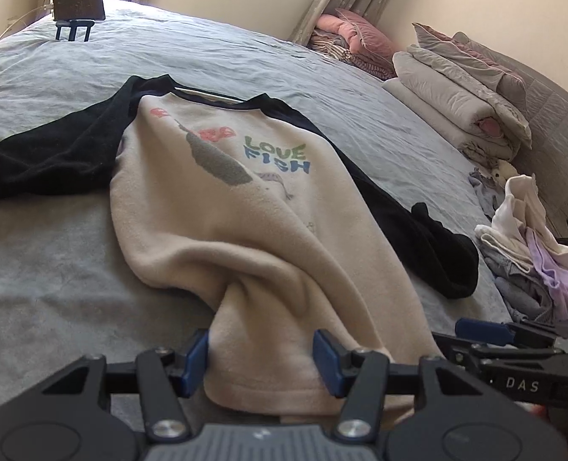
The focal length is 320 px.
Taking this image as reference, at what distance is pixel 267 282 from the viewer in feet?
0.537

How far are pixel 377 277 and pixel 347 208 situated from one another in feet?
0.265

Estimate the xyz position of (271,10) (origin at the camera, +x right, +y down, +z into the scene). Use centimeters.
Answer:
(-6.0, -177.4, 208.9)

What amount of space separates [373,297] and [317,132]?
29.7cm

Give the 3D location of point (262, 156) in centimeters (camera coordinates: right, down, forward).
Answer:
(-2.1, -7.8, 32.7)

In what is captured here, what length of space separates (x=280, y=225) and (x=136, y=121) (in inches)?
8.02

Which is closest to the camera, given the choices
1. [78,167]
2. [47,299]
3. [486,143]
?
[47,299]

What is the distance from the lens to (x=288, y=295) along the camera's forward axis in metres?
0.162

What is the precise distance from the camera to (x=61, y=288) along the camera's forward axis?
0.468 ft

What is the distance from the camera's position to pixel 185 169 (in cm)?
21.2

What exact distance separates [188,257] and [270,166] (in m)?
0.176

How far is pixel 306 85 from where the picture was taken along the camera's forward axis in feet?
2.415

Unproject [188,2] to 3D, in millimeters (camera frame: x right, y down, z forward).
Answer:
(-663, -1747, 1849)

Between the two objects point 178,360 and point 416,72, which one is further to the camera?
point 416,72

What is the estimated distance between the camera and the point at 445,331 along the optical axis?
0.251 m

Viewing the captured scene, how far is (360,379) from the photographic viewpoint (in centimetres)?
7.9

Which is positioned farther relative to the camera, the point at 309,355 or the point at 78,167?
the point at 78,167

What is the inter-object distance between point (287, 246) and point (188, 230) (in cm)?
6.3

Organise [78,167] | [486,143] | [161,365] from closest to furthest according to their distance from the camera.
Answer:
1. [161,365]
2. [78,167]
3. [486,143]

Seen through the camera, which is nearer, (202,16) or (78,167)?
(78,167)

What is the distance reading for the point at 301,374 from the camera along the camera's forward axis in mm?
140

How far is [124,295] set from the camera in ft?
0.524

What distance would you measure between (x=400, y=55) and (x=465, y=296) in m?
1.480
